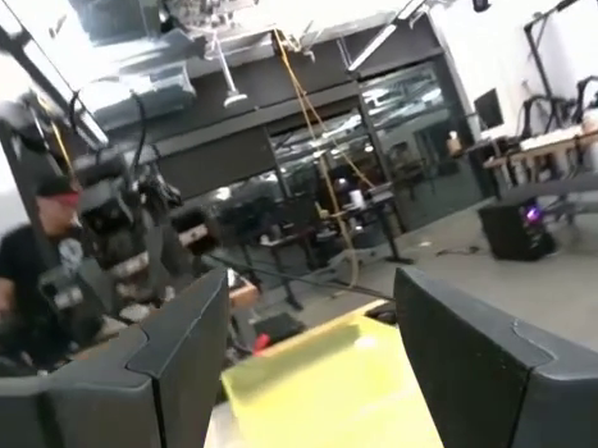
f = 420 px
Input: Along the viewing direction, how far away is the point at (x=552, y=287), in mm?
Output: That's 2783 mm.
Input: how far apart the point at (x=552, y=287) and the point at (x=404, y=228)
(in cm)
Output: Around 251.7 cm.
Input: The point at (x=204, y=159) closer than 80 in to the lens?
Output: No.
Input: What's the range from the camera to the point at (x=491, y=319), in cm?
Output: Estimated at 7.7 cm.
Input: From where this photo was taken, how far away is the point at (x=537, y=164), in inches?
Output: Somewhere near 143.0 in.
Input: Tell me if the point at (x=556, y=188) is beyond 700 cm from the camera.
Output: No.
